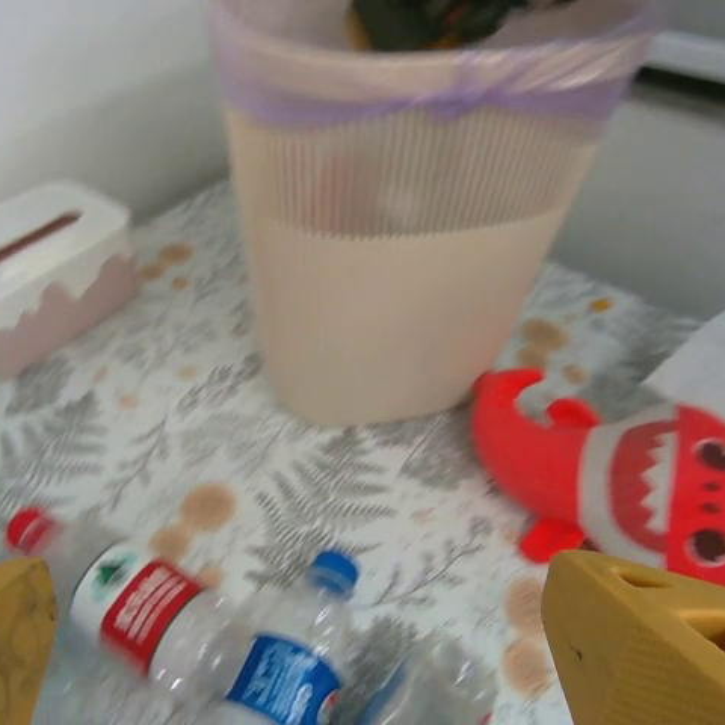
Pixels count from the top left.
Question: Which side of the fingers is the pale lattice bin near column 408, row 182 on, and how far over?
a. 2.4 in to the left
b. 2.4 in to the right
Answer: b

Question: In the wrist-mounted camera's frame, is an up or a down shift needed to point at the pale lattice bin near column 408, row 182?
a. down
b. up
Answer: b

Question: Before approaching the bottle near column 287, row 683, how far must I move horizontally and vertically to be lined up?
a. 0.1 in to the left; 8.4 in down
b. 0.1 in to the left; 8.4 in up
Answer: a

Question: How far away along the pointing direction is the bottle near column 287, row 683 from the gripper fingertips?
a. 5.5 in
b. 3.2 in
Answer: a

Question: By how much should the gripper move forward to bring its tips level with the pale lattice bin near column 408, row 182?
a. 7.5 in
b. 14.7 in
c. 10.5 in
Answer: c

